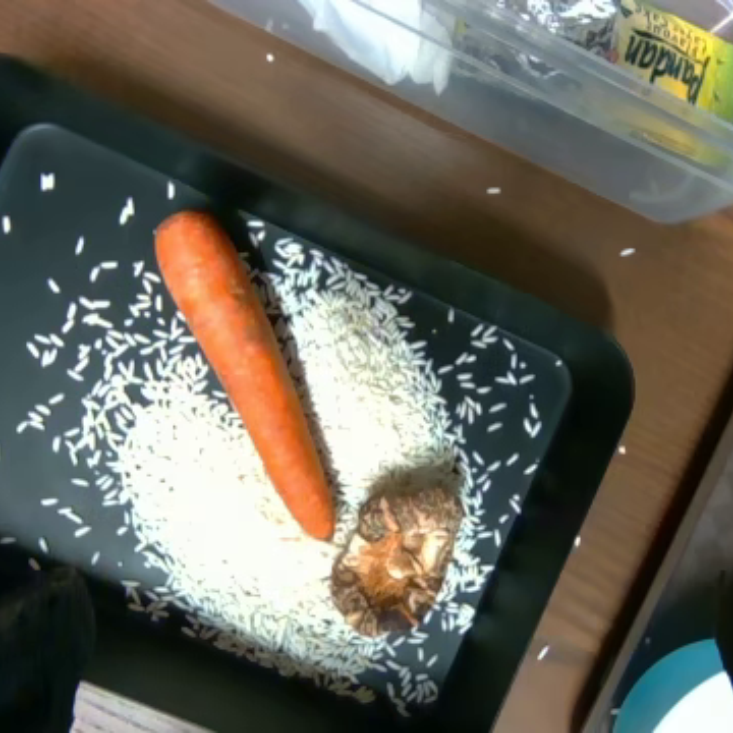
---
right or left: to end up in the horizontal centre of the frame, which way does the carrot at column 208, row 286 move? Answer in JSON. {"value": "right"}
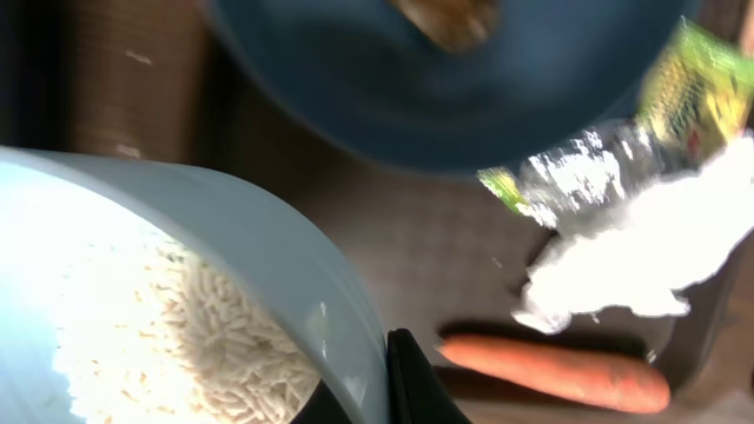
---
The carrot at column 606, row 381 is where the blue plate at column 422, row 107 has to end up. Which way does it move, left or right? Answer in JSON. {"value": "right"}
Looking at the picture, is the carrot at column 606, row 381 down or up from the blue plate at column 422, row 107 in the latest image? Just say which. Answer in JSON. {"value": "down"}
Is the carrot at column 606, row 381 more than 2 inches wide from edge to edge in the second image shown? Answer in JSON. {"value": false}
